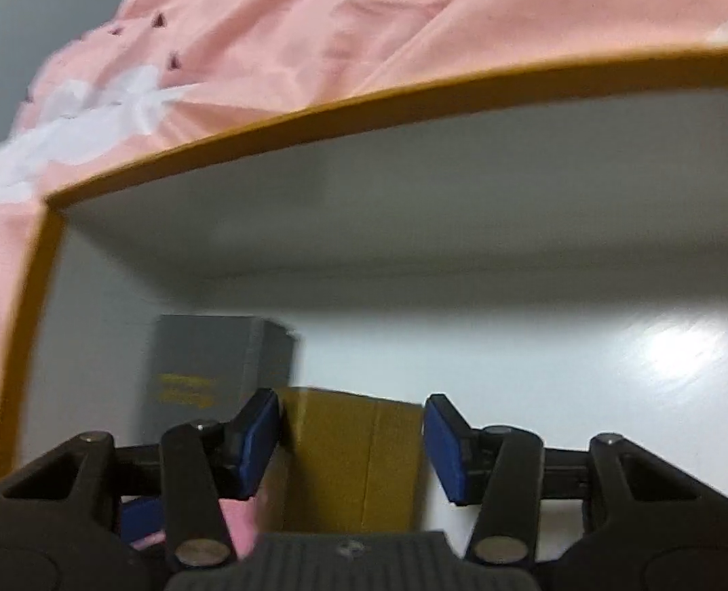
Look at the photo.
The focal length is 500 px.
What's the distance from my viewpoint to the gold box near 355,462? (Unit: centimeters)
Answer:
13.7 cm
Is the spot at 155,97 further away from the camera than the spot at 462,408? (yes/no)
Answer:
yes
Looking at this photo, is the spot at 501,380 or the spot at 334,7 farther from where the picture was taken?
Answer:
the spot at 334,7
